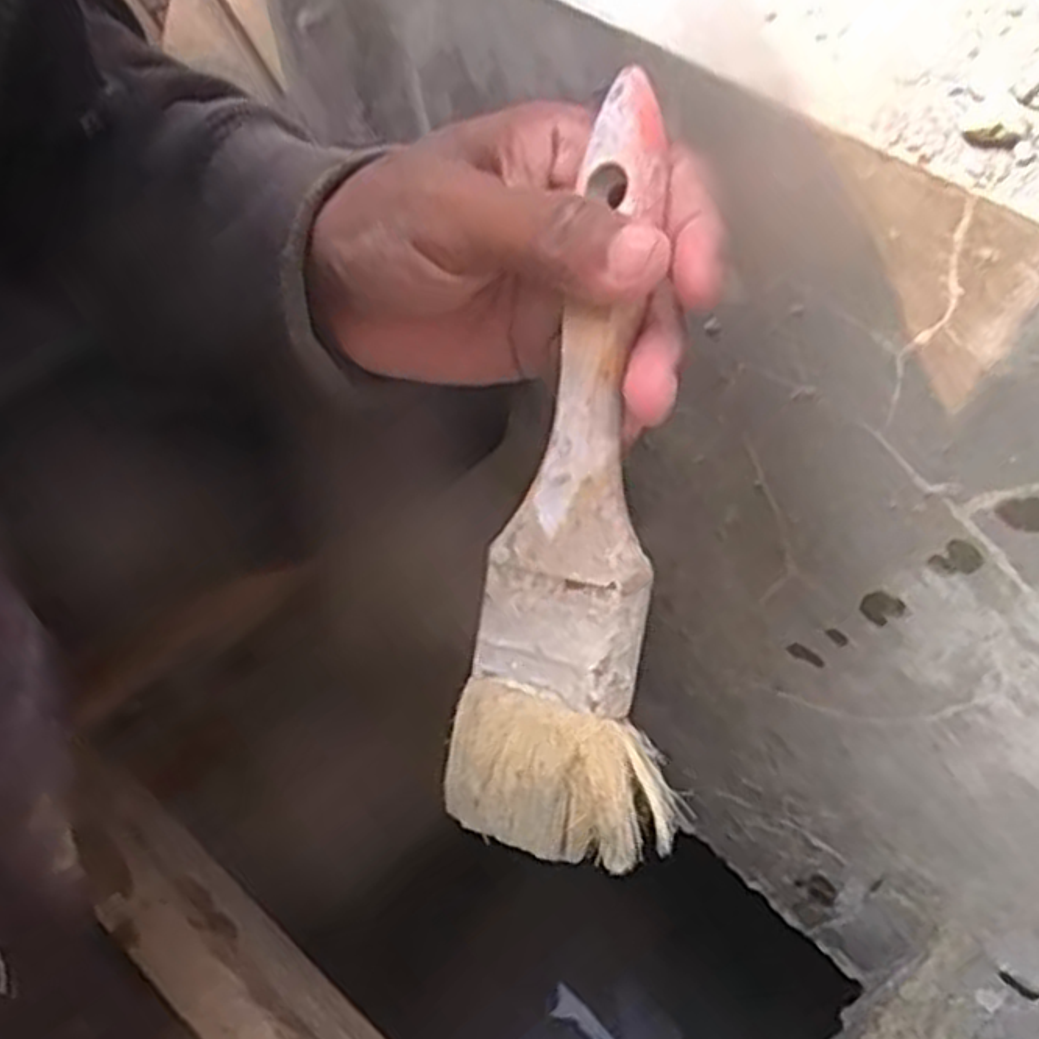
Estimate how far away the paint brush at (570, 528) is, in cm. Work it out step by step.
Edge pixels: (615, 78), (635, 868)
Actual size parallel to the image plane ≈ 20.4 cm
Size in pixels = √((635 - 615)² + (868 - 78)²) = 790 px
Focal length ≈ 1080 px
Distance = focal length · actual size / size in pixels = 1080 · 20.4 / 790 = 27.9 cm
